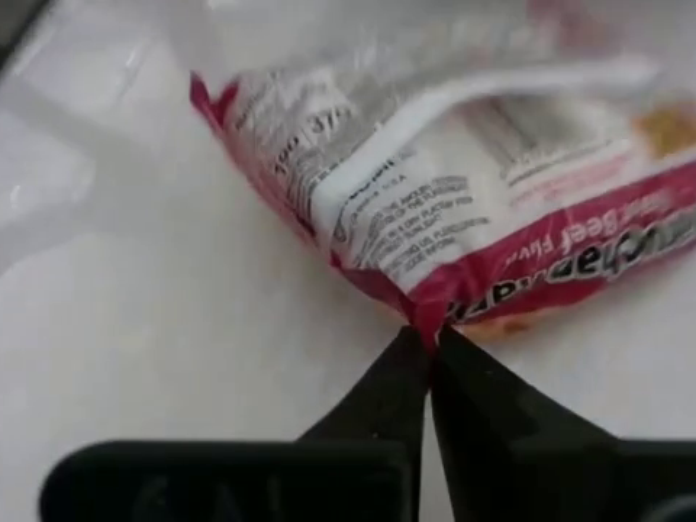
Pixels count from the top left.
- What's the depth of the red-and-white packet located at [490, 187] in this frame?
- 11.3 cm
- What distance is the surface at [369, 108] from the camera at?
- 12.9 cm
- The surface at [673, 160] from the red-and-white packet located at [490, 187], distance?
- 5.2 cm
- What distance is the surface at [489, 371] from the camera at?
- 7.7 cm
- From the surface at [132, 77], how far is the surface at [667, 348]?
- 22.7 cm
- Which of the surface at [312, 186] and the surface at [132, 77] is at the greater distance from the camera?
- the surface at [132, 77]
- How far is the surface at [45, 276] from where the picture was taken?
- 16.1 cm
- Can you tell how far the surface at [673, 160] is from the camera?
- 11.8 cm
